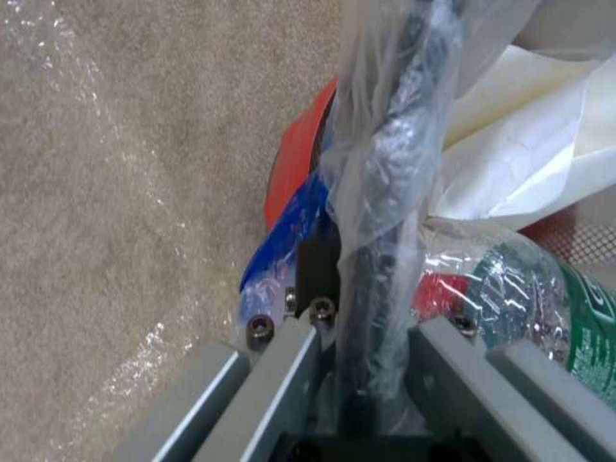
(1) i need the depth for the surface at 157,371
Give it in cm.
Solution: 36.9 centimetres
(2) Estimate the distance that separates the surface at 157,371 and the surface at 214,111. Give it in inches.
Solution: 9.3 inches
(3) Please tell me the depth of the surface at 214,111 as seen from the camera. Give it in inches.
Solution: 13.6 inches
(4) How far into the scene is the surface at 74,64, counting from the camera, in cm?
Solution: 30.6 centimetres
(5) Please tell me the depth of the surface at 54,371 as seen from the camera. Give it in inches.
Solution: 13.4 inches
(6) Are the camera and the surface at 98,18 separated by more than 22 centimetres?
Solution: yes
